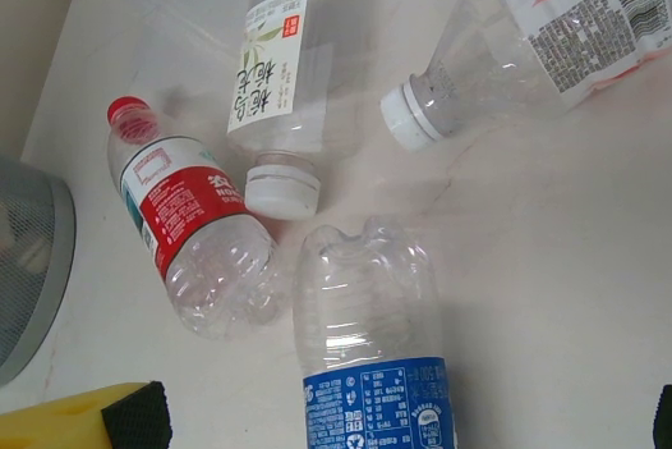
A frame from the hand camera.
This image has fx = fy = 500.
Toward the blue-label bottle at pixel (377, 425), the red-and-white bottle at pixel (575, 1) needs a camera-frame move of 71 millimeters left, 153 millimeters down and 6 millimeters forward.
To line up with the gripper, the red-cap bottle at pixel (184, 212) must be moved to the right in this image.
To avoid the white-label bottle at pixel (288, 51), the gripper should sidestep right.
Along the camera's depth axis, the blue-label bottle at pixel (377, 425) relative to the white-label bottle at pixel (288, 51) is closer.
